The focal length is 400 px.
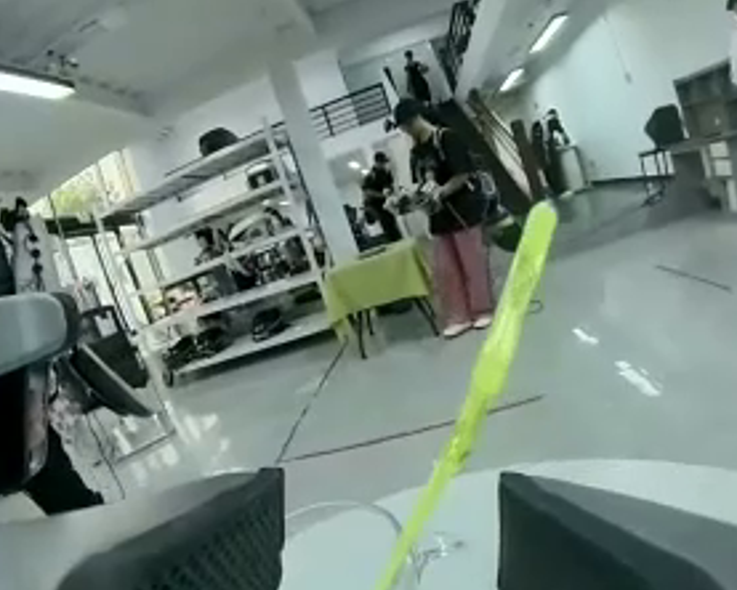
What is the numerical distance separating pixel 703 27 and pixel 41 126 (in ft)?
19.690

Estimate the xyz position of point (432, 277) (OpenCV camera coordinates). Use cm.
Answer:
(43.4, -11.6, 269.8)

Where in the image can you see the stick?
(480, 370)

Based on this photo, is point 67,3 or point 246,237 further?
point 246,237

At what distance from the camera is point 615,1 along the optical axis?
3.231 meters

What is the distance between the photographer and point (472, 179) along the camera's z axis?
91.03 inches

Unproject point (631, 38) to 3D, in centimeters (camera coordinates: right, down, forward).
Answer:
(277.5, -270.8, 328.9)

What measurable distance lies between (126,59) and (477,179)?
9.921 feet

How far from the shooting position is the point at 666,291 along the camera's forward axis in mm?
2137

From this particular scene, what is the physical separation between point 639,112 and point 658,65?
2.327 feet

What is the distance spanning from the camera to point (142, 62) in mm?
2924

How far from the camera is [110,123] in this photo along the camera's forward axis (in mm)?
3607

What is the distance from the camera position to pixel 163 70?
3.202 m

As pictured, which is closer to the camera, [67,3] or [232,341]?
[67,3]

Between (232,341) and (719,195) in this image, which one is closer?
(719,195)

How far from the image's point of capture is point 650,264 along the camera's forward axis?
2.600 metres

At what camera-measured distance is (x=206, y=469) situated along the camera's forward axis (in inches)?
80.26

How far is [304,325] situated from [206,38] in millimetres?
2736
